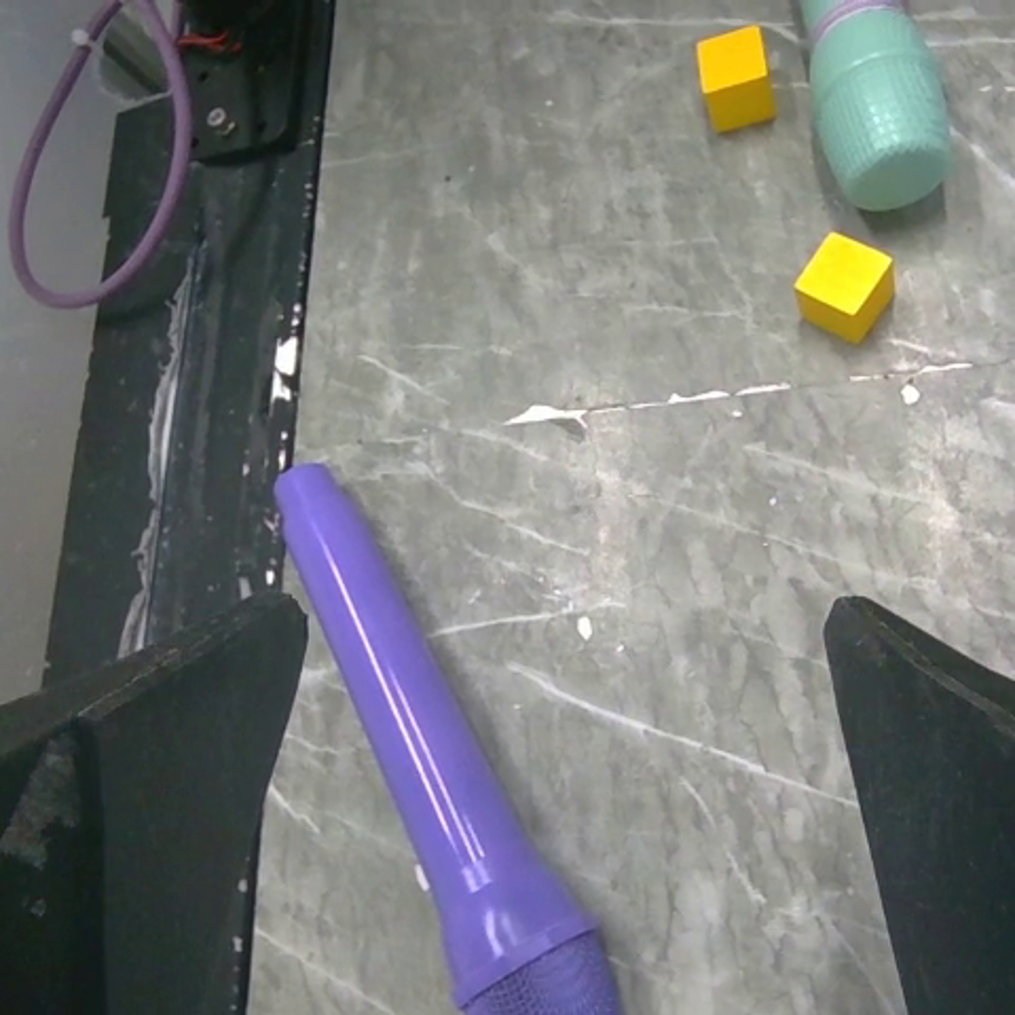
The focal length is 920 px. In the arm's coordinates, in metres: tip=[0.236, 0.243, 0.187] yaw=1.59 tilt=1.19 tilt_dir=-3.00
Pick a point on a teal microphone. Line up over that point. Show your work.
Teal microphone: pixel (876, 83)
Going straight down, the gripper lands at: (740, 705)
Offset right in the image ≈ 0.065 m
Offset up in the image ≈ 0.202 m
Image right, in the arm's axes = (cos(yaw), sin(yaw)) = (cos(1.59), sin(1.59)) = (-0.019, 1.000)
Image up, in the arm's axes = (-sin(yaw), cos(yaw)) = (-1.000, -0.019)
Move = offset right × image right + offset up × image up = 0.065 × (-0.019, 1.000) + 0.202 × (-1.000, -0.019) = (-0.203, 0.061) m
Goal = tip + move = (0.236, 0.243) + (-0.203, 0.061) = (0.033, 0.304) m
Distance to move = √((-0.203)² + 0.061²) = 0.212 m
Lined up before moving (within 0.02 m)? 0.212 ≥ 0.02, so no
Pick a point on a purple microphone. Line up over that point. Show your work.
Purple microphone: pixel (521, 939)
Going straight down, the gripper lands at: (740, 705)
Offset right in the image ≈ -0.061 m
Offset up in the image ≈ -0.071 m
Image right, in the arm's axes = (cos(yaw), sin(yaw)) = (cos(1.59), sin(1.59)) = (-0.019, 1.000)
Image up, in the arm's axes = (-sin(yaw), cos(yaw)) = (-1.000, -0.019)
Move = offset right × image right + offset up × image up = -0.061 × (-0.019, 1.000) + (-0.071) × (-1.000, -0.019) = (0.072, -0.060) m
Goal = tip + move = (0.236, 0.243) + (0.072, -0.060) = (0.308, 0.183) m
Distance to move = √(0.072² + (-0.060)²) = 0.094 m
Lined up before moving (within 0.02 m)? 0.094 ≥ 0.02, so no
